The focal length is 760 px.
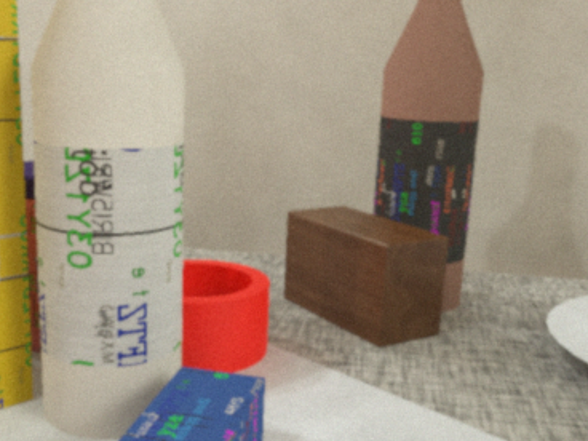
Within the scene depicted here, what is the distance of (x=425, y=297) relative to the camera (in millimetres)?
545

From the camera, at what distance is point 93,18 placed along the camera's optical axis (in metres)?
0.350

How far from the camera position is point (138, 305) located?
37.6cm

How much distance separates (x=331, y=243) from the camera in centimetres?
56.5

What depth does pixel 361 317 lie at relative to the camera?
0.542 metres

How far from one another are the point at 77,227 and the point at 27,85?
1.840ft

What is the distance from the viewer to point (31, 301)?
18.74 inches

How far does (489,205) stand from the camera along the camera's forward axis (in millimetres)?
822

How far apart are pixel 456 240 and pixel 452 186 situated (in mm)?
44

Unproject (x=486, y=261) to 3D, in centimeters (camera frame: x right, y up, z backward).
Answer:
(20.6, -4.4, -83.4)

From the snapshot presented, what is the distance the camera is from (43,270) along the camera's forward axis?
0.379 metres

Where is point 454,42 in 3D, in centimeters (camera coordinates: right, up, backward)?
(11.7, 13.1, -57.5)

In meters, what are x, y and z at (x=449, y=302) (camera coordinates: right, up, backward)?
(0.124, -0.066, -0.616)

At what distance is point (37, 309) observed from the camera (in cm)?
47.7
